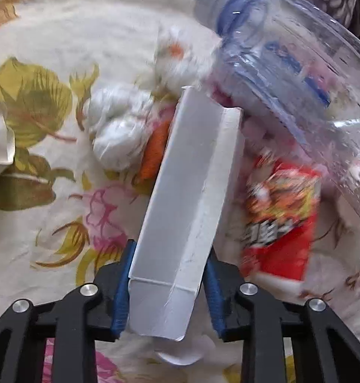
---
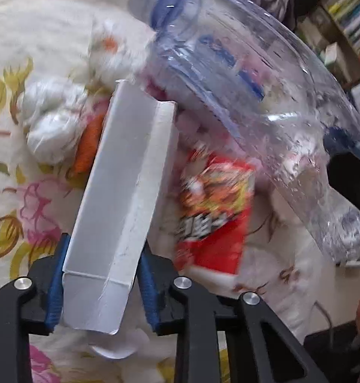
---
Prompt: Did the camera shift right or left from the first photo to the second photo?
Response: right

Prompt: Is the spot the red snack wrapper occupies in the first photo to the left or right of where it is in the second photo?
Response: right

